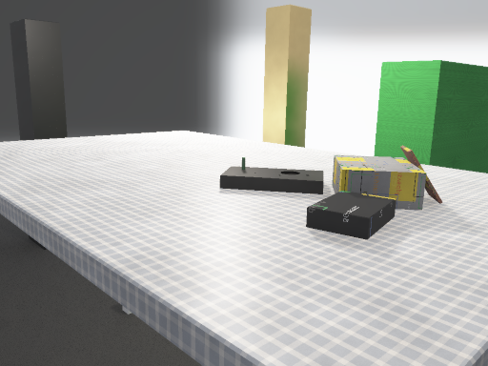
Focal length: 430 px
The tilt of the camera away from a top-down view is 78 deg.
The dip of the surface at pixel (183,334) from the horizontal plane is 90 deg.
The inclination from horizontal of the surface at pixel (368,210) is 0 deg.
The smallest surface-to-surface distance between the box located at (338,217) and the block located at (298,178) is 74 millimeters.
